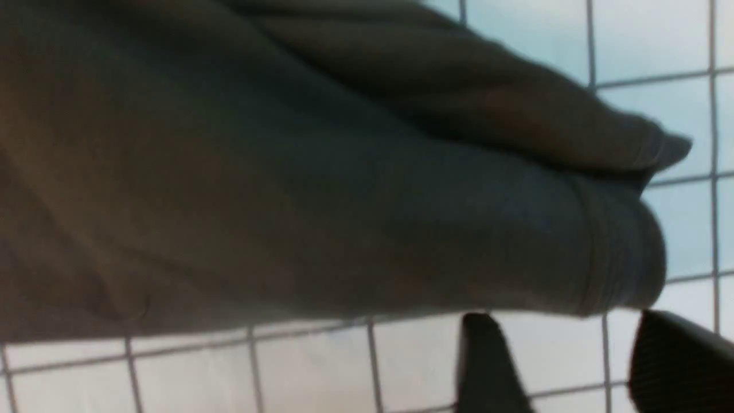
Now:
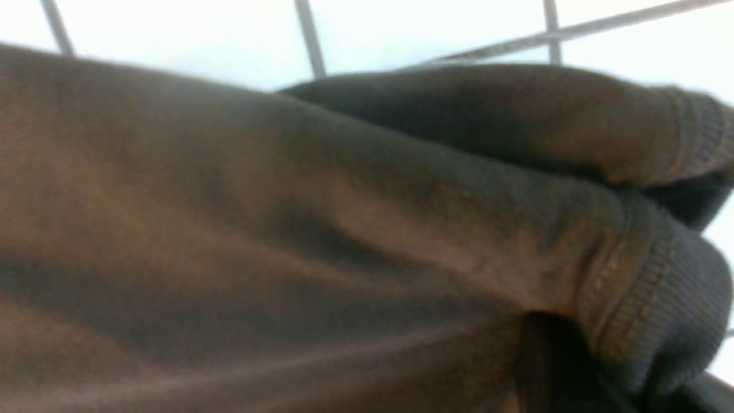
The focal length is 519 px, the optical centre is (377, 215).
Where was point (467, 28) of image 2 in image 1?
out of view
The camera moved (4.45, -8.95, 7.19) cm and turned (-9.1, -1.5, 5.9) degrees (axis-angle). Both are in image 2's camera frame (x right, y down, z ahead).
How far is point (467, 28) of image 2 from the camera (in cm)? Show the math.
Match in image 1: out of view, so can't triangulate
Depth: about 10.8 cm
